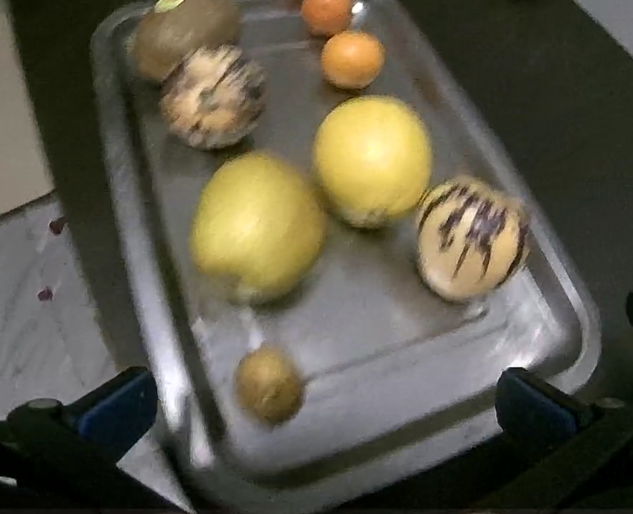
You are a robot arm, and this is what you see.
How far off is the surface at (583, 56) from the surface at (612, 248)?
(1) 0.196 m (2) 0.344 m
1
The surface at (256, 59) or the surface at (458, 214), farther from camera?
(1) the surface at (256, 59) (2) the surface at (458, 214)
1
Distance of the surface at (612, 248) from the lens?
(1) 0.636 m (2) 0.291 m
2
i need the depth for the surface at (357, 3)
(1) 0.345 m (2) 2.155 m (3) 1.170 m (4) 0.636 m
1
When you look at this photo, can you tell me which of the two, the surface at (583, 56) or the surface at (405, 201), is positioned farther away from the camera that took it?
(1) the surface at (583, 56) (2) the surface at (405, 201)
1
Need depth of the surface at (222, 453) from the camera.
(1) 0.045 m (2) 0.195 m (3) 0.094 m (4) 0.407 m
2
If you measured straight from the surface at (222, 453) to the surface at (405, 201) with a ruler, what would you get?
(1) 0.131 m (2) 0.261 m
1
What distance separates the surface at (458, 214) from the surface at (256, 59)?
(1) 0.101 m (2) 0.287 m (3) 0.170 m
3
